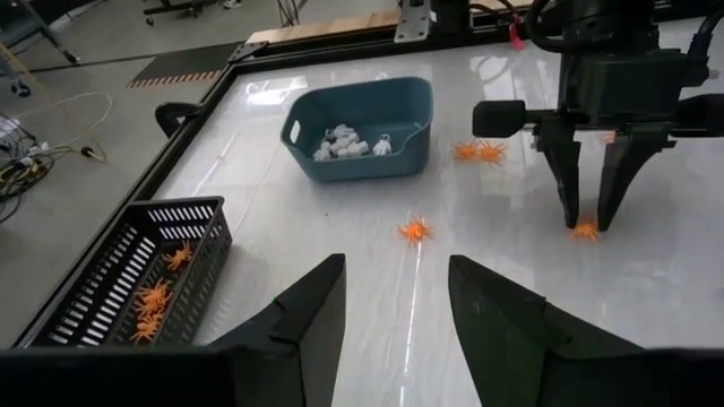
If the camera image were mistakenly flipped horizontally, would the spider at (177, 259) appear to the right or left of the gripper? right
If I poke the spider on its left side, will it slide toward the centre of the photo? yes
